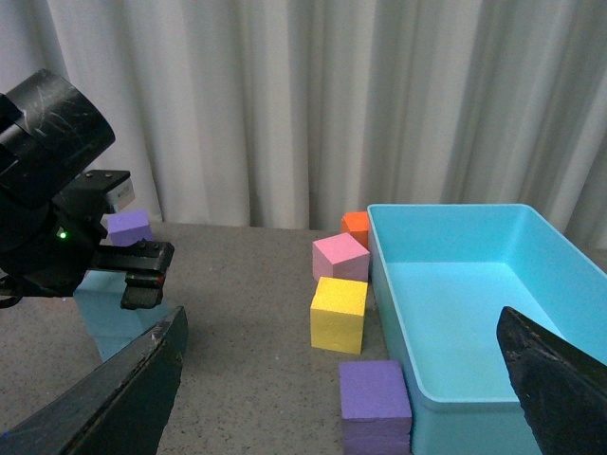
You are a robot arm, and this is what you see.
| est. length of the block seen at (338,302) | 8cm |
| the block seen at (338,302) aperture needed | 6cm |
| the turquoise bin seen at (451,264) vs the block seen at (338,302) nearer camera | The block |
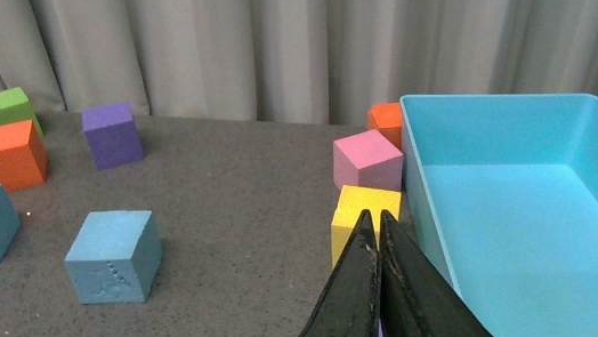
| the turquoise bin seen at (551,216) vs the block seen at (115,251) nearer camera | The block |
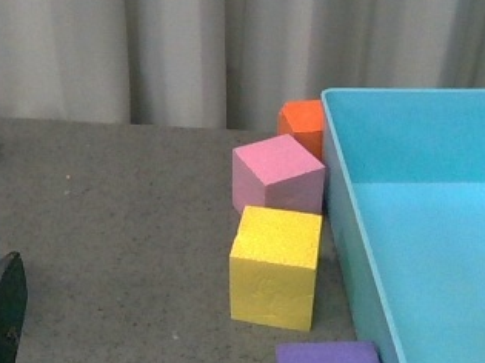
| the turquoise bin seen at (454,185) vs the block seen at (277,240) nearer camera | The block |
